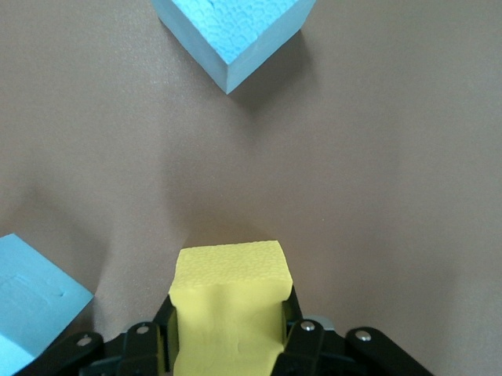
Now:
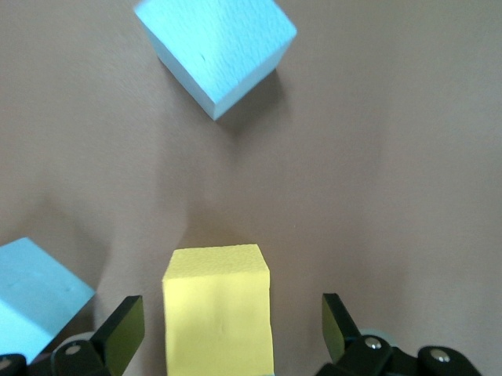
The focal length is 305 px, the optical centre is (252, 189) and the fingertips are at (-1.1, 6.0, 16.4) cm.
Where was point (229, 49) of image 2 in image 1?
out of view
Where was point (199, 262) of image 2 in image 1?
[210, 264]
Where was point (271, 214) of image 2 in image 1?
[294, 205]
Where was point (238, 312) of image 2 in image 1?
[255, 327]
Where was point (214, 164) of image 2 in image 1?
[228, 146]
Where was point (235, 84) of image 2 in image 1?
[254, 38]
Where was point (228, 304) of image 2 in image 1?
[244, 317]
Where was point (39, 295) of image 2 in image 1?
[24, 303]
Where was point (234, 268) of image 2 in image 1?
[250, 272]
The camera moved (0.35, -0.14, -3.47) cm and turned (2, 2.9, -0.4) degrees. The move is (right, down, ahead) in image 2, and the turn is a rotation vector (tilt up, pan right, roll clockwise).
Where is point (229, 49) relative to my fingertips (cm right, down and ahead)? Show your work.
Match in image 1: out of view, so can't triangulate
Estimated depth ≈ 15.5 cm
Right of the camera = (x - centre x) * depth / focal length = (229 - 252) * 15.5 / 305 = -1.2 cm
Down from the camera = (y - centre y) * depth / focal length = (49 - 189) * 15.5 / 305 = -7.1 cm
From the fingertips = (right, down, depth) - fingertips = (-1.2, -7.1, 15.5) - (-1.1, 6.0, 16.4) = (-0.1, -13.1, -0.9) cm
If I closed now, would that point be between the fingertips? no
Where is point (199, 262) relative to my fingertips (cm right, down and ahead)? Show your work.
Match in image 1: (210, 264)
Lens distortion: small
With the camera's turn undone = (210, 264) rotated by (-2, -2.9, 0.4) degrees = (193, 276)
Parallax in y = 276 - 262 = 14 px
Pixels from centre = 276 - 189 = 87 px
Depth = (focal length * move down - pixels from centre * move ahead) / parallax = (305 * (-0.14) - 87 * (-3.47)) / 14 = (-42.7 - (-301.89)) / 14 = 259.19 / 14 = 18.5 cm
Right of the camera = (x - centre x) * depth / focal length = (199 - 252) * 18.5 / 305 = -3.2 cm
Down from the camera = (y - centre y) * depth / focal length = (262 - 189) * 18.5 / 305 = 4.4 cm
From the fingertips = (right, down, depth) - fingertips = (-3.2, 4.4, 18.5) - (-1.1, 6.0, 16.4) = (-2.1, -1.6, 2.1) cm
If I closed now, would that point be between the fingertips? no
